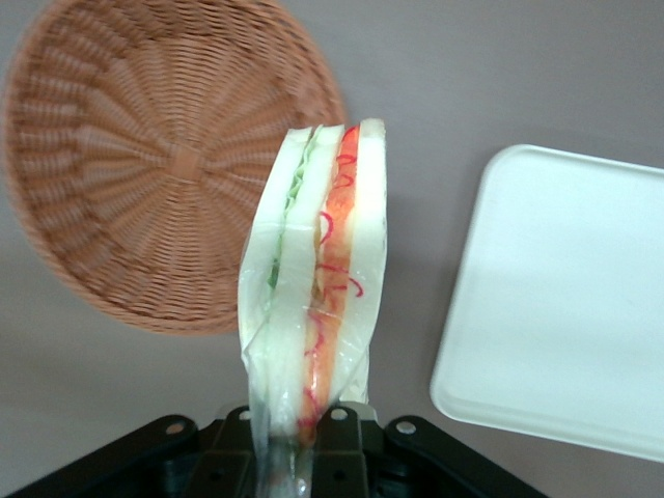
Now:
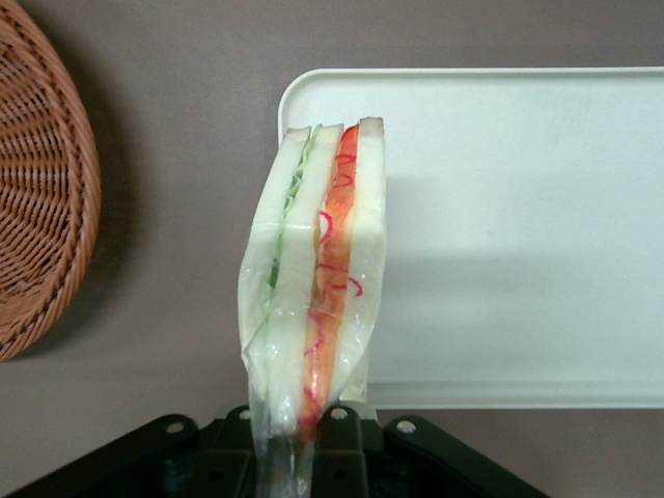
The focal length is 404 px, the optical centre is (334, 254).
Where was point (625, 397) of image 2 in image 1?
out of view
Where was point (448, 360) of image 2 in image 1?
[568, 400]
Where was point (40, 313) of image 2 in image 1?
hidden
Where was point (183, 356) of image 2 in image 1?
hidden
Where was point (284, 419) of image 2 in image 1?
moved
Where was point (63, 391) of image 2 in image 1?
[234, 362]
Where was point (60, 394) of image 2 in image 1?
[231, 364]
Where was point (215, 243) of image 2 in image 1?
[397, 266]
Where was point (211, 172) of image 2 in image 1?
[410, 207]
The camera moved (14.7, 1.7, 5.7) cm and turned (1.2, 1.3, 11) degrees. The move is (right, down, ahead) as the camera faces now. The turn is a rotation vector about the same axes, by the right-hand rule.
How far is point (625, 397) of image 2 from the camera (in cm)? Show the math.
In image 1: out of view, so can't triangulate
Depth ≈ 33.9 cm
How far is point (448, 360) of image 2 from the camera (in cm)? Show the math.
In image 1: (568, 400)
Lens distortion: small
With the camera's turn undone = (568, 400) rotated by (-1.2, -1.3, -11) degrees = (581, 361)
Parallax in x = 581 − 448 = 133 px
Pixels from centre = 581 − 334 = 247 px
Depth = (focal length × move right − pixels from centre × move ahead) / parallax = (404 × 14.7 − 247 × 5.7) / 133 = (5938.8 − 1407.9) / 133 = 4530.9 / 133 = 34.1 cm
